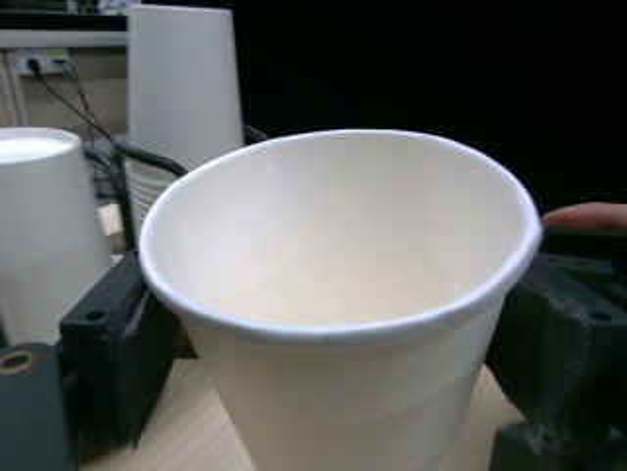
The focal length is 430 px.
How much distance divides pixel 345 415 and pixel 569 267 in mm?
151

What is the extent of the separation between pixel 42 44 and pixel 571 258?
1661 millimetres

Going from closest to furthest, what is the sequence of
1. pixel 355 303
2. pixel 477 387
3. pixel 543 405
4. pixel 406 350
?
pixel 406 350 → pixel 543 405 → pixel 355 303 → pixel 477 387

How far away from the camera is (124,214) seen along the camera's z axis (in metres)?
0.194

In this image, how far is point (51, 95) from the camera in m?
1.422

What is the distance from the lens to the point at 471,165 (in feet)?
0.286

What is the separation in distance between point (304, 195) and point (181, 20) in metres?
0.146

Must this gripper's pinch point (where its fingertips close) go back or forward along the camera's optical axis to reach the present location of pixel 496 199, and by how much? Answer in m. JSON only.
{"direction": "back", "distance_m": 0.033}

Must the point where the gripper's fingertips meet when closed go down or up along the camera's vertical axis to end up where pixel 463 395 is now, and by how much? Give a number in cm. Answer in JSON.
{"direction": "down", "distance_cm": 2.0}

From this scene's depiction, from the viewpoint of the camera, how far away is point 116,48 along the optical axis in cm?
153.6

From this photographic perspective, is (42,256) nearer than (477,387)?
Yes

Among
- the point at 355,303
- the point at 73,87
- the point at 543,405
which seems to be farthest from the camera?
the point at 73,87

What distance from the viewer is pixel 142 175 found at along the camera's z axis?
23.9cm

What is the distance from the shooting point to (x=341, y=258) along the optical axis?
0.404 ft

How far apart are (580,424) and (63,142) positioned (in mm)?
204

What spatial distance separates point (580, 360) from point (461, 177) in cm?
4.0

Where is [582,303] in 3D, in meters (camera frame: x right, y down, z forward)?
(0.044, 0.011, 0.071)

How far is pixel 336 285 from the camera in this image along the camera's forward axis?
12.7cm

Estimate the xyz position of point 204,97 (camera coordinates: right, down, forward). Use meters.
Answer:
(-0.058, -0.074, 0.224)

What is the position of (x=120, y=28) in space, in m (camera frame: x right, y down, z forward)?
(-0.497, -0.532, 1.062)

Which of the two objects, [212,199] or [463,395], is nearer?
[463,395]

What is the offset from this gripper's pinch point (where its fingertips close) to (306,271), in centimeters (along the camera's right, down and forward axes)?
(-0.5, 0.3, 1.0)

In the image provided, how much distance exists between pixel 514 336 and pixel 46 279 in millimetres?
181

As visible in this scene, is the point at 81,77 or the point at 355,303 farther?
the point at 81,77

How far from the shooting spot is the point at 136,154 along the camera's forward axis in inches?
8.66

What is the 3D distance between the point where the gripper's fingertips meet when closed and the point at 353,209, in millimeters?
16

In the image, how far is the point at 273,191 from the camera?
0.109m
